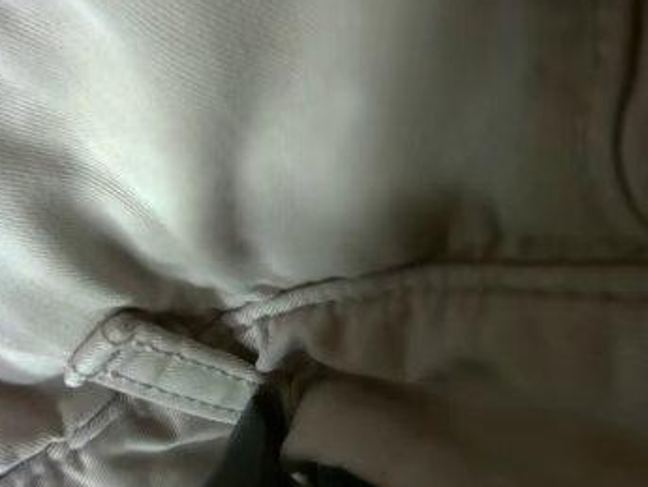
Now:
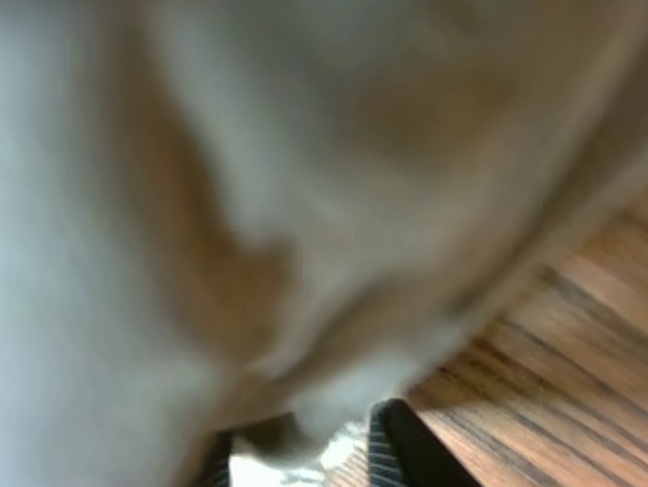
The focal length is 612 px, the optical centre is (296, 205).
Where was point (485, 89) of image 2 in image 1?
out of view
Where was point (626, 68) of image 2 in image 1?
out of view
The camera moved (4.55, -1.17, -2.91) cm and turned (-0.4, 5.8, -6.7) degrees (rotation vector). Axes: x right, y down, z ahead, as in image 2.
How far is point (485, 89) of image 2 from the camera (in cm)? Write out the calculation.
Match in image 1: out of view, so can't triangulate
Estimated depth: about 7.1 cm
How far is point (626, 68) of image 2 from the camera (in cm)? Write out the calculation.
Match in image 1: out of view, so can't triangulate
Estimated depth: about 6.6 cm
